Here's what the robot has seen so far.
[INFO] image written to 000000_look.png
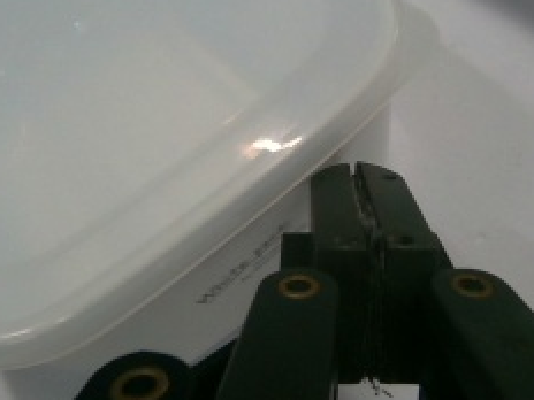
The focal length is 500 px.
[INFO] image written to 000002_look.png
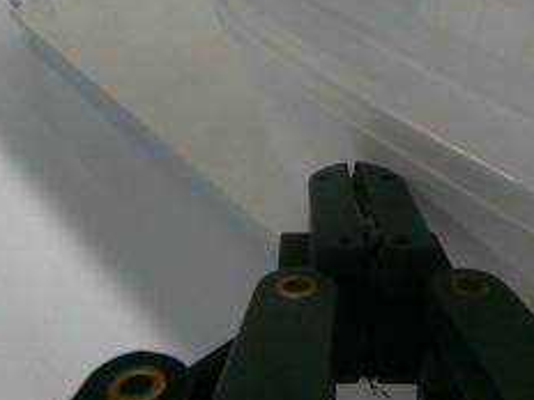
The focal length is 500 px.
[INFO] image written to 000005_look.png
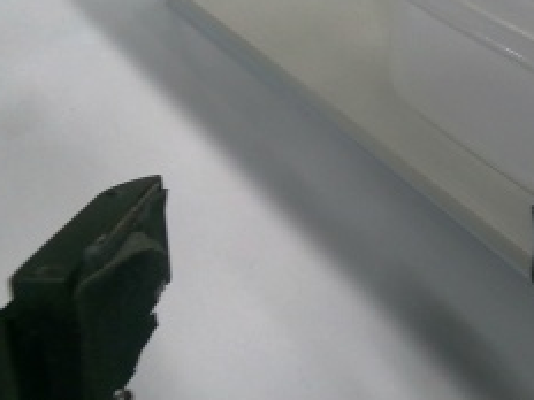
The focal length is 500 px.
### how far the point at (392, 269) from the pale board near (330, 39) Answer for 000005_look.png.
That's roughly 10.9 cm.

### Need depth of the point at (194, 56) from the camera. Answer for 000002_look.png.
Approximately 19.5 cm.

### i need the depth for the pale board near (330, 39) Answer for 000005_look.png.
The camera is 22.2 cm from the pale board near (330, 39).

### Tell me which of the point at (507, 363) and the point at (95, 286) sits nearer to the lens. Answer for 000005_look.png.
The point at (95, 286), I think.

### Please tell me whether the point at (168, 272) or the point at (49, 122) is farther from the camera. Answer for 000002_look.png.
The point at (49, 122) is the farther one.

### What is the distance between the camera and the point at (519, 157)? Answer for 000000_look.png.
Estimated at 14.6 cm.

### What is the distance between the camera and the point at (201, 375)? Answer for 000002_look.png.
Estimated at 6.3 cm.

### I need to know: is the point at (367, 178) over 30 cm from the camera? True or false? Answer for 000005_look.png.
false

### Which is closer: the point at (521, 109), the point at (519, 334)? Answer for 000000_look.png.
That's the point at (519, 334).

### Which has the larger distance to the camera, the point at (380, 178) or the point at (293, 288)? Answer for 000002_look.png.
Farther: the point at (380, 178)

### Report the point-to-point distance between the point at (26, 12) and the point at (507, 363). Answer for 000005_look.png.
I'd say 30.5 cm.

